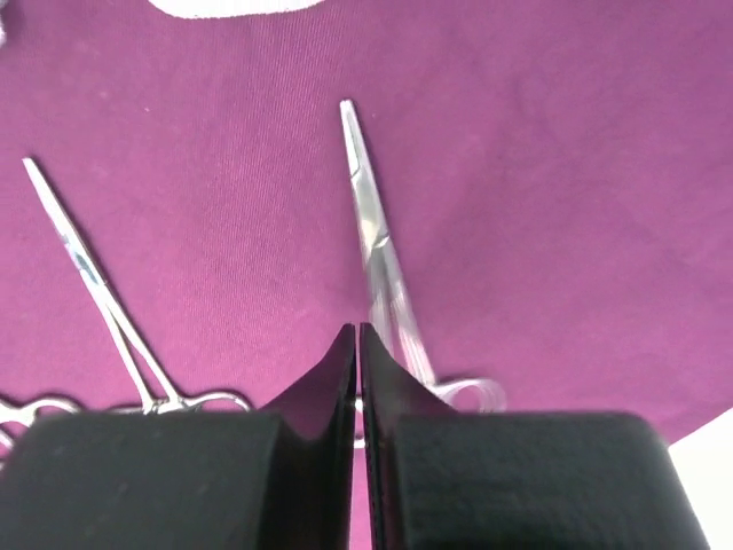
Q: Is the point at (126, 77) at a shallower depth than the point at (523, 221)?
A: yes
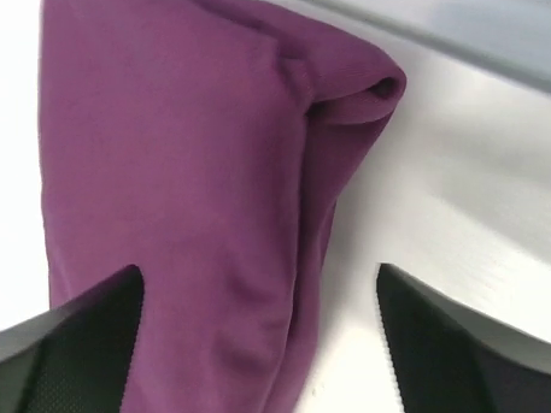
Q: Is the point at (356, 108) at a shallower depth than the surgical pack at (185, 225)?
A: yes
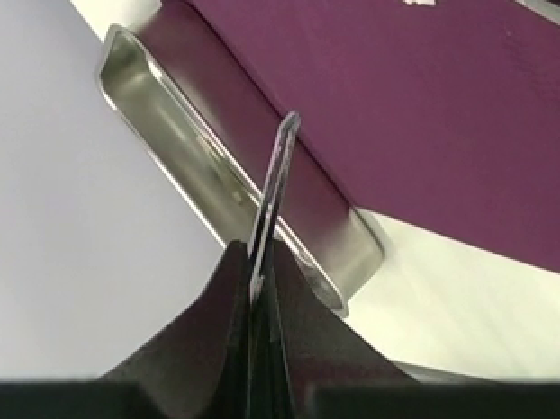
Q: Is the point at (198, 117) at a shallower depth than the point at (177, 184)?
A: yes
